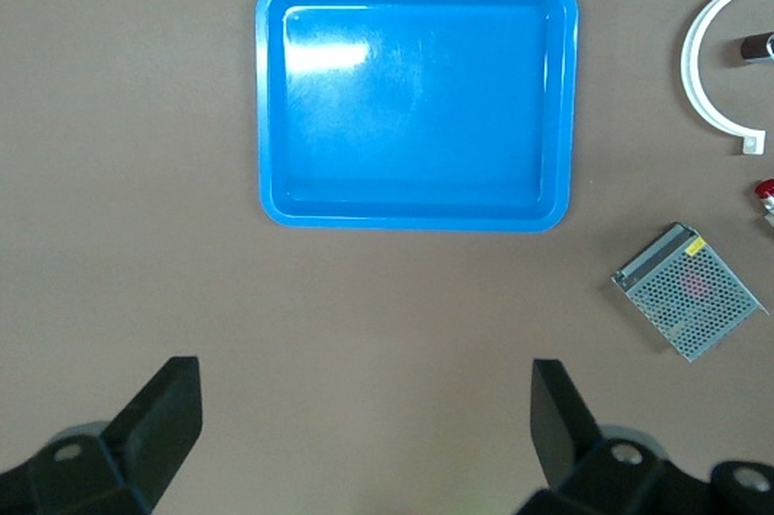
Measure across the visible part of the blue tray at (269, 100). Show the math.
Real span ≈ 33.4 cm
Opposite edges: (257, 105), (574, 105)
Apparent span = 574 − 257 = 317 px
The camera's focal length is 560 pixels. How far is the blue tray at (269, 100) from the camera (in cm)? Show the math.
Distance = focal length × real span ÷ apparent span = 560 × 33.4 ÷ 317 = 59.0 cm
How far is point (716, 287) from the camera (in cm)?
59.3
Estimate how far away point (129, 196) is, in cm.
64.8
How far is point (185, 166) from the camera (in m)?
0.640
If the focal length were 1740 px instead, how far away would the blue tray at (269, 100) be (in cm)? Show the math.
Distance = focal length × real span ÷ apparent span = 1740 × 33.4 ÷ 317 = 183.3 cm
